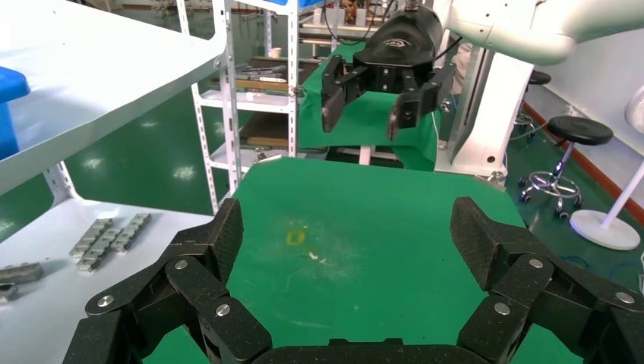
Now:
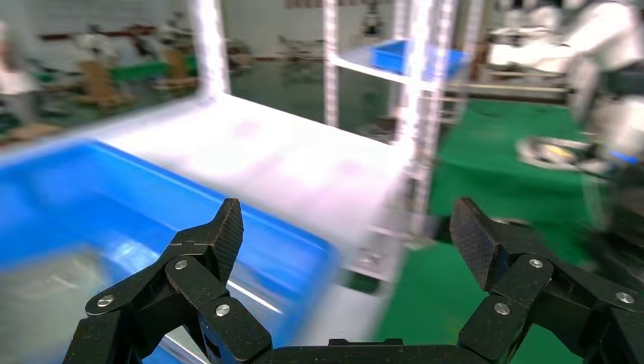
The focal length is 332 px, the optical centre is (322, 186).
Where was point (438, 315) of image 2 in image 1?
[268, 214]
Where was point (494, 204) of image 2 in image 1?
[356, 132]
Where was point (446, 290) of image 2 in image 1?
[281, 192]
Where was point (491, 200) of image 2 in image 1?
[354, 128]
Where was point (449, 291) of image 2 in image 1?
[283, 194]
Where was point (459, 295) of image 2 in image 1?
[293, 196]
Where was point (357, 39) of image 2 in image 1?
out of view
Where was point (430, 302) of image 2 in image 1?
[262, 205]
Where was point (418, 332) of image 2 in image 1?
hidden
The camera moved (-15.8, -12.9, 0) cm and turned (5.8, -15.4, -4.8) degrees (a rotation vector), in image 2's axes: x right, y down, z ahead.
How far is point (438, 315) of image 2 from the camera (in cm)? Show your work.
In image 1: (268, 214)
Lens distortion: small
With the camera's turn undone = (268, 214) rotated by (-5.8, 15.4, 4.8) degrees = (354, 247)
Parallax in x = 354 - 438 = -84 px
Pixels from centre = 354 - 322 = 32 px
Depth = (focal length * move right - pixels from centre * move ahead) / parallax = (332 * (-15.8) - 32 * 0) / (-84) = (-5245.6 - 0) / (-84) = -5245.6 / (-84) = 62.4 cm
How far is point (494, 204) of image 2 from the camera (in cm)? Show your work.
In image 1: (356, 132)
Lens distortion: small
With the camera's turn undone = (356, 132) rotated by (-5.8, 15.4, 4.8) degrees = (453, 171)
Parallax in x = 453 - 494 = -41 px
Pixels from centre = 453 - 322 = 131 px
Depth = (focal length * move right - pixels from centre * move ahead) / parallax = (332 * (-15.8) - 131 * 0) / (-41) = (-5245.6 - 0) / (-41) = -5245.6 / (-41) = 127.9 cm
